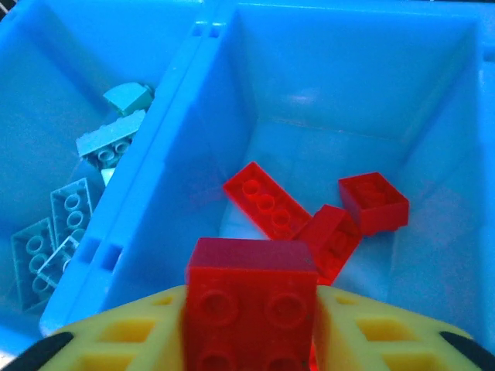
the divider at (166,154) vertical misalignment, end effector frame ... 0.9 in up
tool tip to the light-blue bricks at (70,212) ... 8.1 in
forward fingertip travel left to the divider at (166,154) ... 2.6 in
lateral move to align with the divider at (166,154) ... 1.6 in to the left
